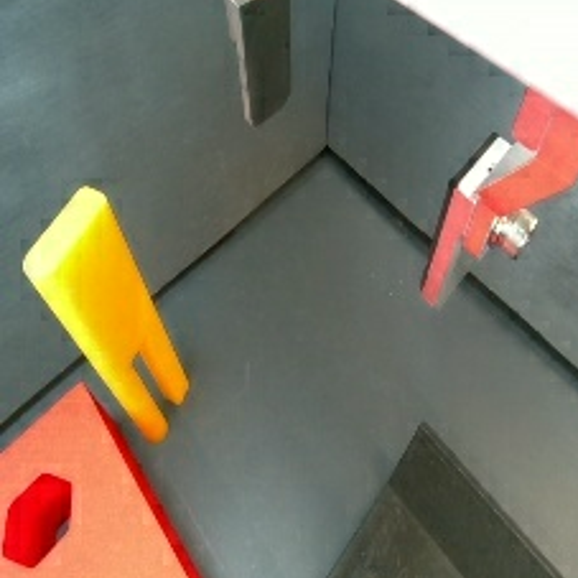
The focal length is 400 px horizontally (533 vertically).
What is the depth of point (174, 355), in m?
0.268
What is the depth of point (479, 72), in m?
0.337
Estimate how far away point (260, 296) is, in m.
0.336
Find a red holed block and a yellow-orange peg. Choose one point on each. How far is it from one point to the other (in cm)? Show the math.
Red holed block: pixel (34, 518), depth ≈ 22.8 cm
Yellow-orange peg: pixel (85, 268), depth ≈ 17.8 cm
Offset in the image plane ≈ 12.3 cm
Depth offset = 22.8 - 17.8 = 5.0 cm
Distance = √(offset in the image plane² + depth offset²) = √(12.3² + 5.0²) = 13.3 cm
